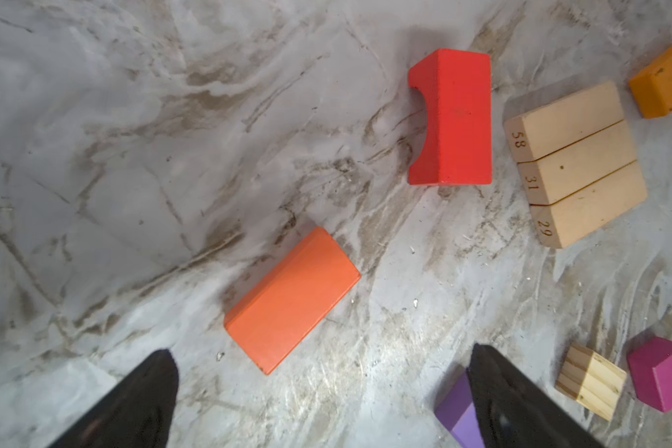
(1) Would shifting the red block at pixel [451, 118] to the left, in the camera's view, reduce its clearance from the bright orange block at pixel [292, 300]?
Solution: yes
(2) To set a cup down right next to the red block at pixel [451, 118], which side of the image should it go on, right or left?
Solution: right
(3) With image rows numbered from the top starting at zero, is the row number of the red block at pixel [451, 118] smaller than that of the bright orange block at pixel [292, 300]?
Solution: yes
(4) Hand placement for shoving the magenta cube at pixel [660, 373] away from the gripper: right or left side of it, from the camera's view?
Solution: left
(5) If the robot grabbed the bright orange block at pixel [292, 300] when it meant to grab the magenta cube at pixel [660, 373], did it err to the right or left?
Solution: left
